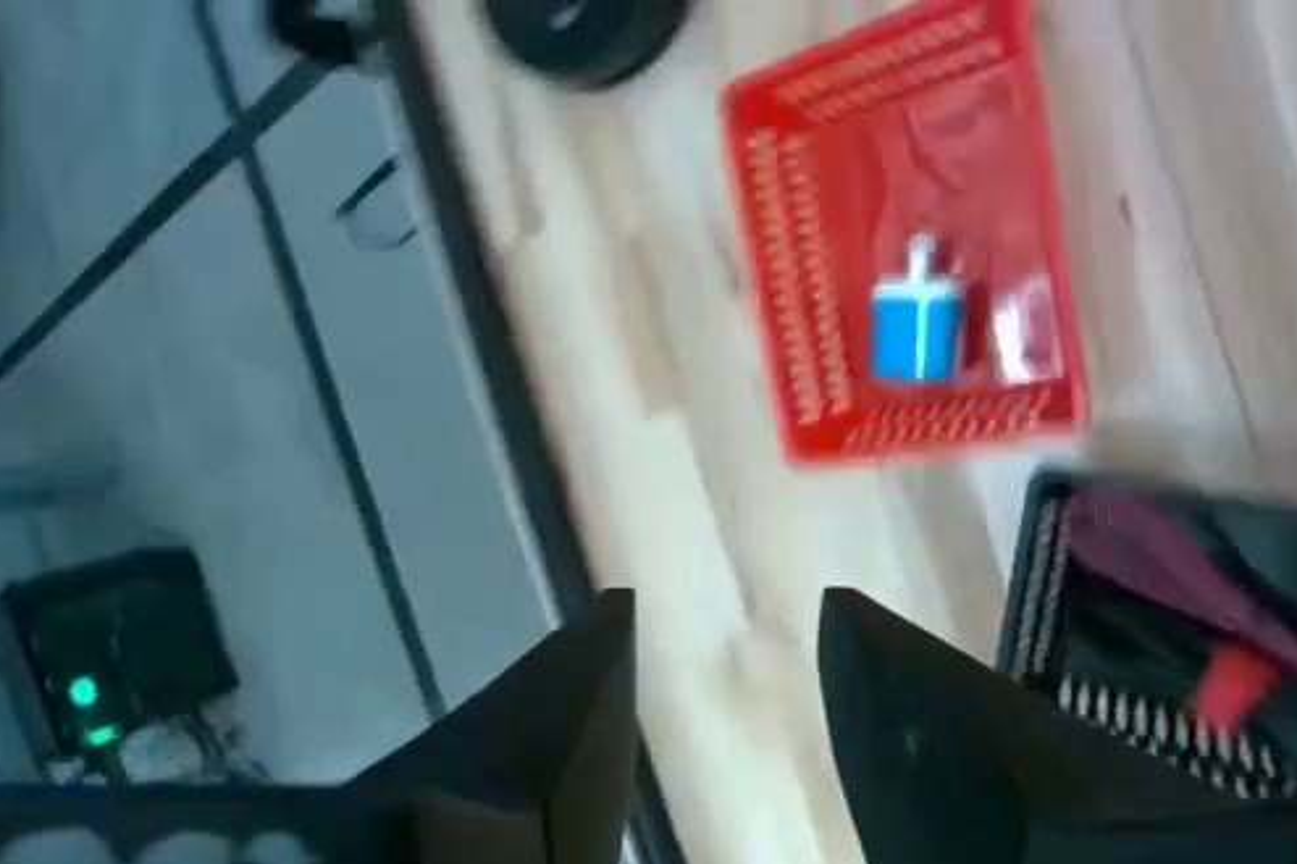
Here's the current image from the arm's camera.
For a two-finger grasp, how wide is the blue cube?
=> Just about 3.4 cm.
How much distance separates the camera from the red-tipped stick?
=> The camera is 29.3 cm from the red-tipped stick.
